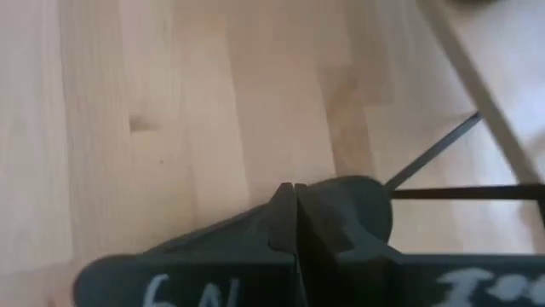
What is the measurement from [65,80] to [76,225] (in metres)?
0.116

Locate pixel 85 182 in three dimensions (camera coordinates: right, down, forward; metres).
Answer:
(-0.146, 0.022, 0.216)

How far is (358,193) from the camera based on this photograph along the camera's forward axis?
248mm

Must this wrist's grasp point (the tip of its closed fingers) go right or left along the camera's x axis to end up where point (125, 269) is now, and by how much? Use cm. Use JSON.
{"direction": "left", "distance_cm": 2.9}

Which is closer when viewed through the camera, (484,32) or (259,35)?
(484,32)

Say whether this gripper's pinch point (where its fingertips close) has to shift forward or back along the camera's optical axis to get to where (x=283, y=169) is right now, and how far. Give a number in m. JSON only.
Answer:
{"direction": "forward", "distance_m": 0.155}

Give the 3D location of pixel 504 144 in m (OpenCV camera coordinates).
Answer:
(0.152, -0.006, 0.179)

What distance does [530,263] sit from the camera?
0.035 meters

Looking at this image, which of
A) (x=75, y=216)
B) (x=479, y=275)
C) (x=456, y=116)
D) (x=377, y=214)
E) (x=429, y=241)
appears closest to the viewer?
(x=479, y=275)

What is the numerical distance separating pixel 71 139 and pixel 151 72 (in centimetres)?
8.3

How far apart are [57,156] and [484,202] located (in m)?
0.443

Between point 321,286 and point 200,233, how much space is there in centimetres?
16.6

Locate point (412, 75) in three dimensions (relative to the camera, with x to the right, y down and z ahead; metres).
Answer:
(0.169, -0.094, 0.329)

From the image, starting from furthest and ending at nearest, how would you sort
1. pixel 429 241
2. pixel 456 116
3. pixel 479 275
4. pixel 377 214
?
1. pixel 456 116
2. pixel 429 241
3. pixel 377 214
4. pixel 479 275

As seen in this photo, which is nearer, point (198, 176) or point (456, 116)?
point (198, 176)

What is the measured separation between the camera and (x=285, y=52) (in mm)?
285

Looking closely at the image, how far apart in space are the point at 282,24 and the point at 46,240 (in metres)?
0.281

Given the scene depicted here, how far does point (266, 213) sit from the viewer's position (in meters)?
0.076

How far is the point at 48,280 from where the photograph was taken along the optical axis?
0.199 metres

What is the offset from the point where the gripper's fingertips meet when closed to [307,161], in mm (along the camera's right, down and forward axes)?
(25, -11, 163)

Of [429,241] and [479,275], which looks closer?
[479,275]

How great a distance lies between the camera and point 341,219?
73 millimetres

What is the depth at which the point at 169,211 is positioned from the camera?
0.229 m

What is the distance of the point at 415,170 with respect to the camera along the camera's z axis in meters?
0.308

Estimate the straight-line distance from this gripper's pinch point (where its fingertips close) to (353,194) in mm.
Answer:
149

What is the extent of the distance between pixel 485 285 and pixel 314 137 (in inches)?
9.67

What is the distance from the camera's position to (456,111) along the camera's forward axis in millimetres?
340
